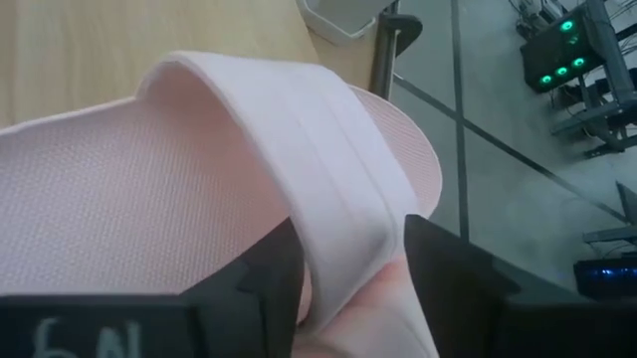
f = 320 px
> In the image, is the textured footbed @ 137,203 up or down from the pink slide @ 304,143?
down
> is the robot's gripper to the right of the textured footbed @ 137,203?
Yep
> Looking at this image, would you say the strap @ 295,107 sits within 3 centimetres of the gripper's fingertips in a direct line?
Nope
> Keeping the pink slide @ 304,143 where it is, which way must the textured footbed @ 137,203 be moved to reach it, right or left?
right
